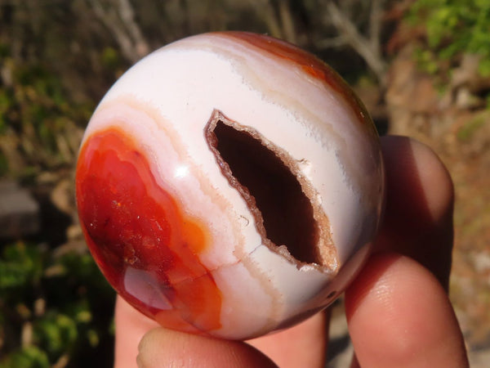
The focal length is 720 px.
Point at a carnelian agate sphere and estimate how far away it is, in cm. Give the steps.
Location: (230, 184)
Edge pixels: (86, 238), (375, 132)
Size in pixels = √((375 − 86)² + (238 − 132)²) = 308 px
True size ≈ 5.0 cm
Depth = focal length × true size / size in pixels = 720 × 5.0 / 308 = 11.7 cm
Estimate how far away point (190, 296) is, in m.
0.119
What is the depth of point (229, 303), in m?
0.118
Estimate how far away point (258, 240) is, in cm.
11.3
